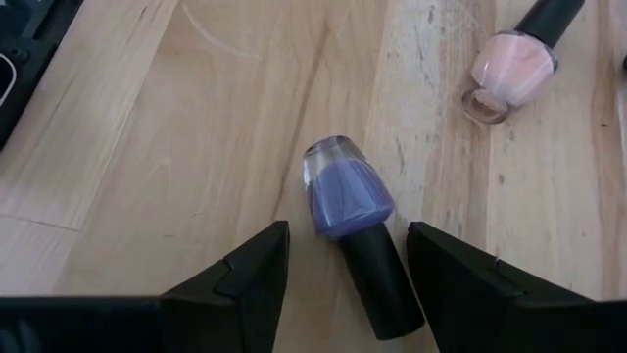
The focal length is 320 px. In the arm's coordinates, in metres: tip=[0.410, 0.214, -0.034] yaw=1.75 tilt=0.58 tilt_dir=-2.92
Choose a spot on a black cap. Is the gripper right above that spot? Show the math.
Black cap: pixel (381, 285)
Going straight down, the gripper lands at: (345, 231)
Error right in the image ≈ 0.009 m
Error up in the image ≈ -0.016 m
Image right, in the arm's axes = (cos(yaw), sin(yaw)) = (cos(1.75), sin(1.75)) = (-0.178, 0.984)
Image up, in the arm's axes = (-sin(yaw), cos(yaw)) = (-0.984, -0.178)
Move = error right · image right + error up · image up = 0.009 · (-0.178, 0.984) + (-0.016) · (-0.984, -0.178) = (0.014, 0.012) m
Target = tip + move = (0.410, 0.214) + (0.014, 0.012) = (0.424, 0.226) m
Length of the move = √(0.014² + 0.012²) = 0.018 m
Lined up (within 0.02 m)? 0.018 < 0.02, so yes
